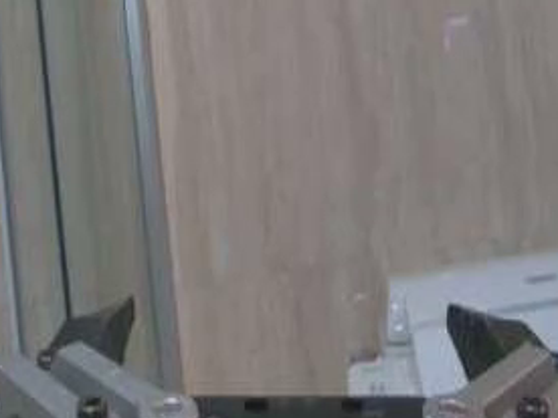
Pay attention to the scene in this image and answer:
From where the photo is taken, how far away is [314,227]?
1.107 meters

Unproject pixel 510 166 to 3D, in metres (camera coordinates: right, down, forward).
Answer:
(0.374, -0.054, 1.089)

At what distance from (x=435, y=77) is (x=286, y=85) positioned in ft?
0.822

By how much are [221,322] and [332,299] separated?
0.187 m

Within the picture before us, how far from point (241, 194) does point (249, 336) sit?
0.176 metres

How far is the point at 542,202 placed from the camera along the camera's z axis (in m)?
1.086

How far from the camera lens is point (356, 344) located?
43.45 inches

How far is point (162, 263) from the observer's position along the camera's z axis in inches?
43.27

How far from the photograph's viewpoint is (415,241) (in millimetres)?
1102

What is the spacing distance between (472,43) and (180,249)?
21.79 inches

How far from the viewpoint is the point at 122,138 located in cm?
104.7

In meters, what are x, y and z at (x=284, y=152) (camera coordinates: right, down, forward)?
(0.001, -0.074, 1.110)

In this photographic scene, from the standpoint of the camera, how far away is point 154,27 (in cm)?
111.9

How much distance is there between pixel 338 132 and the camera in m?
1.104

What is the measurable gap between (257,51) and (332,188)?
0.708 feet

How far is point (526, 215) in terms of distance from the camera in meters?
1.089

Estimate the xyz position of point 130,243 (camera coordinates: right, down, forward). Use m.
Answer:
(-0.240, 0.038, 1.039)

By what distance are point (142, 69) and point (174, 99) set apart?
69mm
